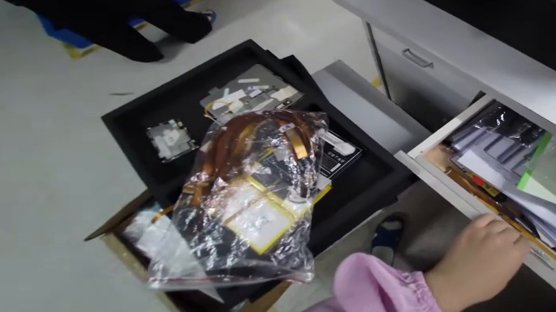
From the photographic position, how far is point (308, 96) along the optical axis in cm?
43.4

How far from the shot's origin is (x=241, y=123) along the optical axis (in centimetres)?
43.4

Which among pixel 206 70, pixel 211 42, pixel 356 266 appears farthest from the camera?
pixel 211 42

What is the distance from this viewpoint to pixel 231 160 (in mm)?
462

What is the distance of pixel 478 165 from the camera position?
1.184 ft

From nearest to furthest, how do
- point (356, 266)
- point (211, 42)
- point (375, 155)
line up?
point (356, 266), point (375, 155), point (211, 42)

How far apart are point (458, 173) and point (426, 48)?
0.292 metres

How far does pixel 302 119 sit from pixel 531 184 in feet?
1.203

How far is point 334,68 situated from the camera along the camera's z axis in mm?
559

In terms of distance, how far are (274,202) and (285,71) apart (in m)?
0.277

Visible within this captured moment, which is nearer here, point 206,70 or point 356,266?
point 356,266

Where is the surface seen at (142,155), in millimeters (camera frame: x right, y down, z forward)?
(-192, -10, 538)

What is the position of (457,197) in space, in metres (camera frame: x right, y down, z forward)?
(0.240, 0.090, 0.330)

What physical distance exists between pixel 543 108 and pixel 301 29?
5.989ft

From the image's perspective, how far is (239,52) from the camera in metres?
0.503

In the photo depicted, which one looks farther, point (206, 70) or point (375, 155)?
point (206, 70)

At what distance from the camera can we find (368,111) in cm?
49.2

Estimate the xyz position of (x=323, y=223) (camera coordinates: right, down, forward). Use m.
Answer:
(0.060, 0.118, 0.384)

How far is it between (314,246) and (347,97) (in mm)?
338

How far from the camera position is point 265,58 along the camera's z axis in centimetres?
48.8

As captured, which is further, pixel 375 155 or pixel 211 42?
pixel 211 42

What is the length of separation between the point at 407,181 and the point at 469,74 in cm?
22.9

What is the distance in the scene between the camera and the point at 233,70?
0.518m
